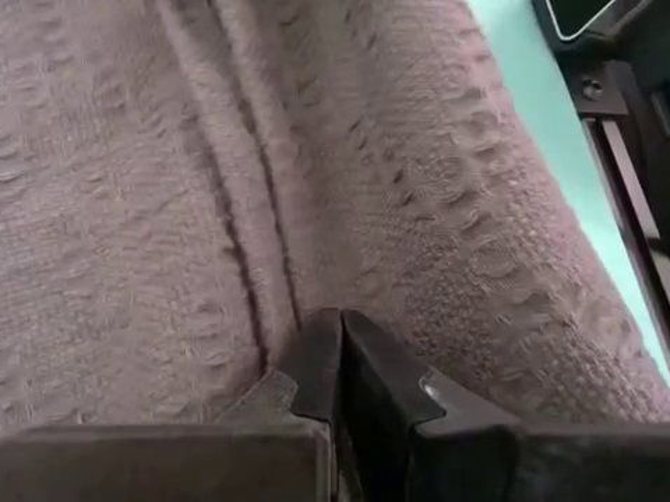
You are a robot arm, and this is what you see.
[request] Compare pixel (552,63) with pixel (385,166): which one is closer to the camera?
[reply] Pixel (385,166), I think.
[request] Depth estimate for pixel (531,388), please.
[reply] Close to 3.7 in.
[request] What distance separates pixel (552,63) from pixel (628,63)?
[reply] About 0.9 in, straight-line.
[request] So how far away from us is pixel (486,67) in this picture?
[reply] 4.3 in from the camera.
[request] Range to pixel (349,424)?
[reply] Depth: 3.6 in.
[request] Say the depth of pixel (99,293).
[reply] 4.3 in.
